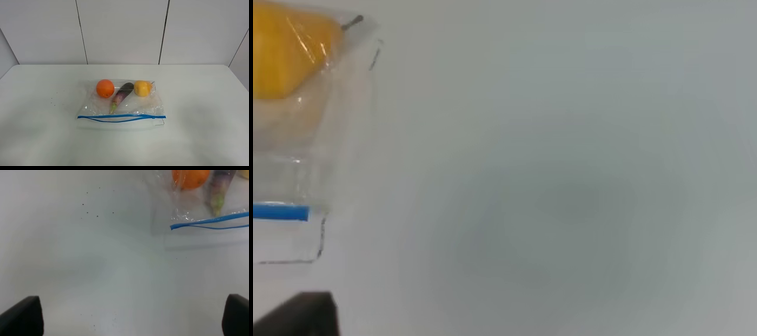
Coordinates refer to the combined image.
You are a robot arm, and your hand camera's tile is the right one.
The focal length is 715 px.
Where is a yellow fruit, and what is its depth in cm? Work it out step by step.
Pixel: (262, 48)
Opposite edges: (263, 100), (285, 5)
Apparent span = √((285 − 263)² + (100 − 5)²) = 98 px
True span ≈ 7.2 cm
Depth = focal length × true span ÷ apparent span = 715 × 7.2 ÷ 98 = 52.5 cm
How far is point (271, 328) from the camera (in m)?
0.102
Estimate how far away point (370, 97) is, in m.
0.541
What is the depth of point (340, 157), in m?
0.500
